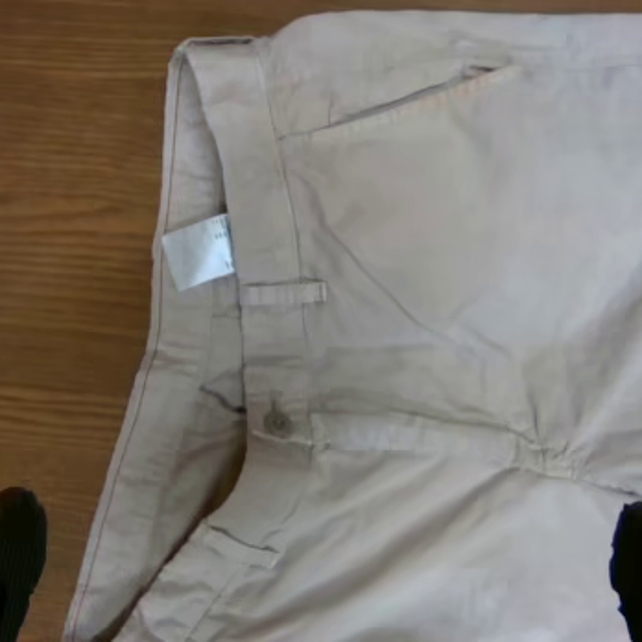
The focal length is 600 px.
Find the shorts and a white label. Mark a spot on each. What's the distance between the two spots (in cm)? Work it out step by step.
Shorts: pixel (561, 316), depth ≈ 39.3 cm
White label: pixel (196, 246), depth ≈ 38.5 cm
Difference across the image ≈ 24.2 cm
Depth difference = 39.3 - 38.5 = 0.8 cm
Straight-line distance = √(difference across the image² + depth difference²) = √(24.2² + 0.8²) = 24.2 cm
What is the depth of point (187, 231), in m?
0.384
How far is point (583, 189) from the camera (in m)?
0.391
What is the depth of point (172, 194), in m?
0.384
